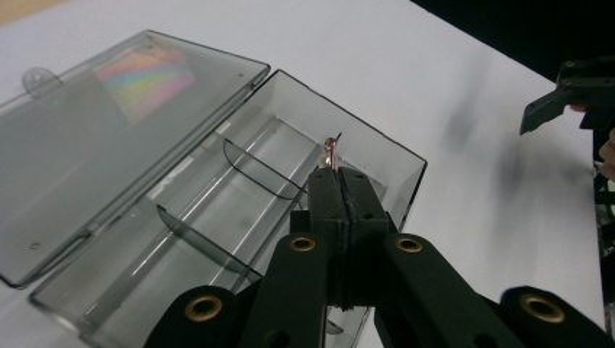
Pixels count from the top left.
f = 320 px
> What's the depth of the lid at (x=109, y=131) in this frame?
Around 210 mm.
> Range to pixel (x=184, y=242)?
Around 184 mm.
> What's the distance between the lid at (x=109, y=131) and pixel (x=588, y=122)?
Around 364 mm.
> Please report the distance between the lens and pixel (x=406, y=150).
Around 209 mm.
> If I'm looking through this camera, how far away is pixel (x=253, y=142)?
Around 234 mm.
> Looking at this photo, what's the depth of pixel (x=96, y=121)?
Around 211 mm.
